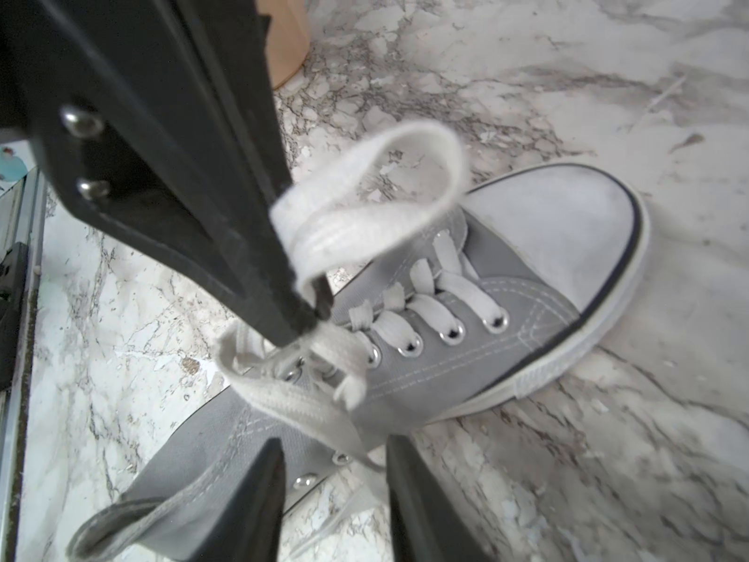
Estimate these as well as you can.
If the gripper's shell got scuffed by the shoe, which side, right or left in the camera's view, would the scuff least likely be on?
A. left
B. right
Answer: A. left
Splitting the photo down the middle, which half would be wrong to throw away if the shoe is needed, right or left?
A. left
B. right
Answer: B. right
